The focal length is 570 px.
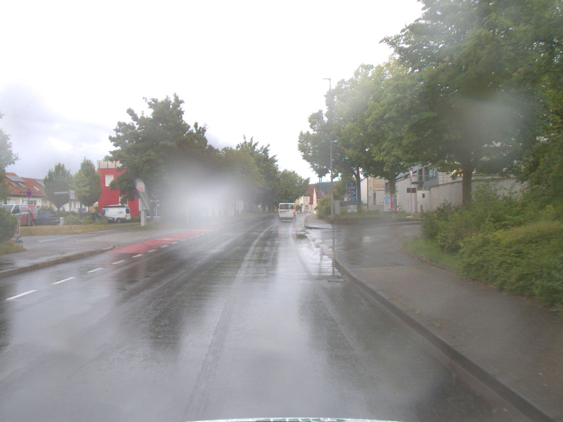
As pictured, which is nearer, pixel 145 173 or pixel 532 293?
pixel 532 293

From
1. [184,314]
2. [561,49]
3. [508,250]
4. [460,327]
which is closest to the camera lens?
[460,327]

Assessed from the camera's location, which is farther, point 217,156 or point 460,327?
point 217,156

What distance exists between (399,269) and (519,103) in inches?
272

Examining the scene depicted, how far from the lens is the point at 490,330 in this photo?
6.53 metres

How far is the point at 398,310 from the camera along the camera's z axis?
28.0ft

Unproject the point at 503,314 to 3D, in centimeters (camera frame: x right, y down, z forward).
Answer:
(284, 127, 736)

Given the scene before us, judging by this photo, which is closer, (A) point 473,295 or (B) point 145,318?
(B) point 145,318

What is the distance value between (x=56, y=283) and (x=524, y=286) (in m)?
8.80

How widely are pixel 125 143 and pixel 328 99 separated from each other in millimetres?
15894

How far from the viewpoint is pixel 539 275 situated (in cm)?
828

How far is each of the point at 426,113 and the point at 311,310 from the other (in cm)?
857

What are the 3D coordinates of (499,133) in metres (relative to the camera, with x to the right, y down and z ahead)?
(6.14, -2.09, 16.10)

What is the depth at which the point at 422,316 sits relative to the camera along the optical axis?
7475mm

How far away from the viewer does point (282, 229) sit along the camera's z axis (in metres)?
57.3

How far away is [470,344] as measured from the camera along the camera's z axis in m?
5.91

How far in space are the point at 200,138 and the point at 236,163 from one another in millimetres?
9383

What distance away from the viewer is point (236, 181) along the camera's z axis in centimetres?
5614

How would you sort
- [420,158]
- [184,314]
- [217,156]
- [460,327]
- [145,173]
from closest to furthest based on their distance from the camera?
[460,327]
[184,314]
[420,158]
[145,173]
[217,156]

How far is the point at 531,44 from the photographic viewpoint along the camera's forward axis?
6981 millimetres

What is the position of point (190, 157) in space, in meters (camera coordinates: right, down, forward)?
(-6.97, -3.95, 43.33)

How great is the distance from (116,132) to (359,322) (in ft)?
128

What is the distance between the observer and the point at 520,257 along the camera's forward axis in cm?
934
